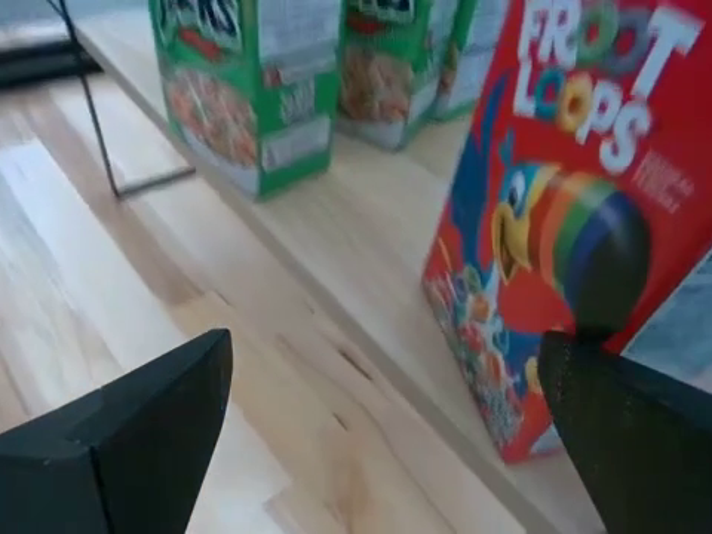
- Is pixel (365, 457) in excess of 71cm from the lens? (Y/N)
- N
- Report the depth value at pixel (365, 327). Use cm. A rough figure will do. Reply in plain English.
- The camera is separated from pixel (365, 327) by 17cm.
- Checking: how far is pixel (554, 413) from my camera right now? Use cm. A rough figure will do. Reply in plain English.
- Pixel (554, 413) lies at roughly 10cm from the camera.
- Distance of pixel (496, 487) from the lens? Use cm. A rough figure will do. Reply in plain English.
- The depth of pixel (496, 487) is 14cm.
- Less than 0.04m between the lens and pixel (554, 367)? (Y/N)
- N
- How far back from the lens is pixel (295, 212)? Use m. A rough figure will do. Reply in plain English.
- Pixel (295, 212) lies at roughly 0.20m from the camera.
